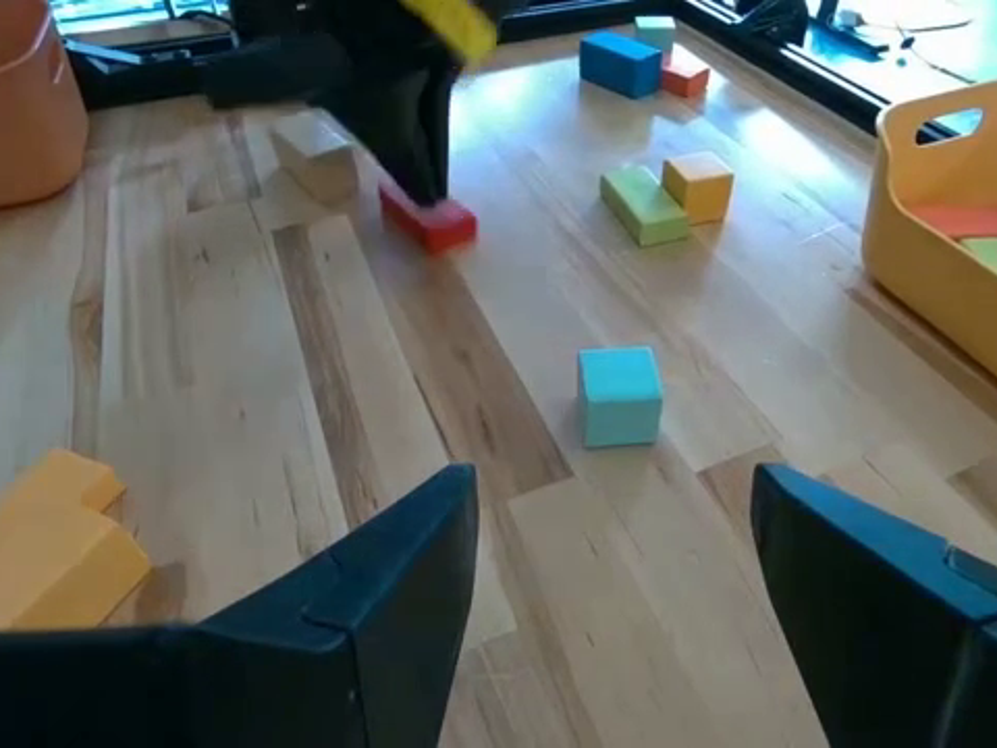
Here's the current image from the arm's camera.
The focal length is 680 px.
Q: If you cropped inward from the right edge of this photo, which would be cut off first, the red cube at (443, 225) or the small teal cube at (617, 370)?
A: The small teal cube
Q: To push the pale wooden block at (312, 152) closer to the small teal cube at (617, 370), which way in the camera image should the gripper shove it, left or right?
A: Right
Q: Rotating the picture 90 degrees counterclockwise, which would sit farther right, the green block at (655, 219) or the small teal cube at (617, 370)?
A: The small teal cube
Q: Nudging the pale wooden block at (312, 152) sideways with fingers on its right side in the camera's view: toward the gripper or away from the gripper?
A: Away from the gripper
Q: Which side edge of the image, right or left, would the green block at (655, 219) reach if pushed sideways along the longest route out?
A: Left
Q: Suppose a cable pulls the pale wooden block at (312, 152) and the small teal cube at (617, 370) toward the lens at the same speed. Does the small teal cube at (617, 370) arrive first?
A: Yes
